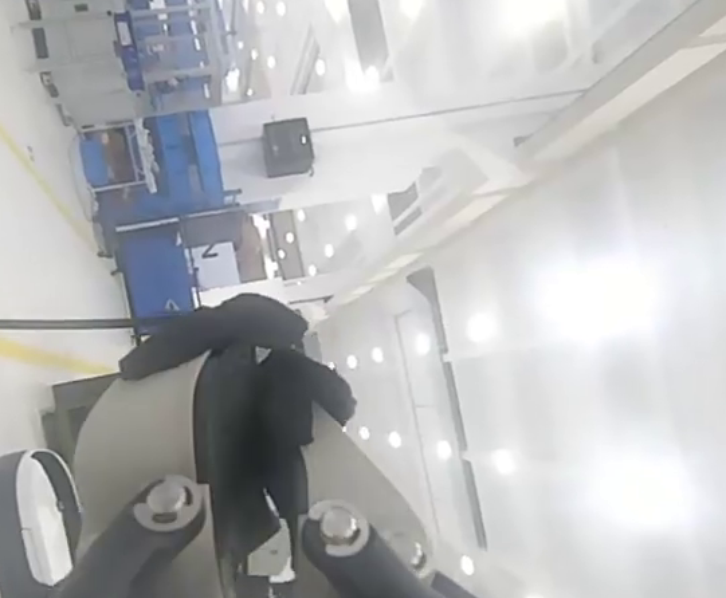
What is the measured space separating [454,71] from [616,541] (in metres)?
4.555

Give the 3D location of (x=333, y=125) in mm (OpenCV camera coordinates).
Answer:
(-384, -1649, 6224)

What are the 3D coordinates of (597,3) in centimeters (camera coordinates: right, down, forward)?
(164.3, -211.8, 513.6)

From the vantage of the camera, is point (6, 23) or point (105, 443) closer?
point (105, 443)

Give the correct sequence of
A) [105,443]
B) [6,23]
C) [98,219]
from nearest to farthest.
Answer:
[105,443], [6,23], [98,219]

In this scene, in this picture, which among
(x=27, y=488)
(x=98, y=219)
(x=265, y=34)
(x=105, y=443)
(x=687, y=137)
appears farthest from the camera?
(x=265, y=34)

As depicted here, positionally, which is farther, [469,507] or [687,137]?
[469,507]

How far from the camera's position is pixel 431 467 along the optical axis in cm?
730.9

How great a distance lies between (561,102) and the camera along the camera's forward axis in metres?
5.838

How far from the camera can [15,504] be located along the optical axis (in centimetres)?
180.1

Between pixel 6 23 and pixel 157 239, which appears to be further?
pixel 157 239

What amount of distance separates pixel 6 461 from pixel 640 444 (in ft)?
15.597

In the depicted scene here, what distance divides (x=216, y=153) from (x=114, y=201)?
1149 millimetres

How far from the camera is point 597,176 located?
5.488 meters

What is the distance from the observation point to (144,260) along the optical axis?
6.182 metres

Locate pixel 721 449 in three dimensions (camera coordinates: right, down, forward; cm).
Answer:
(243.5, 112.3, 456.2)

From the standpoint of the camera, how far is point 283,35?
6.709m

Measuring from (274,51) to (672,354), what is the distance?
4.836 metres

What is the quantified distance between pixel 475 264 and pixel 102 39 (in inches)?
167.61

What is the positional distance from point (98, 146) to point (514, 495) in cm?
550.0

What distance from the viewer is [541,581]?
6.062m

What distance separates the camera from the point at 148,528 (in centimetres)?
8.0

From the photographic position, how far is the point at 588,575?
5.579 m
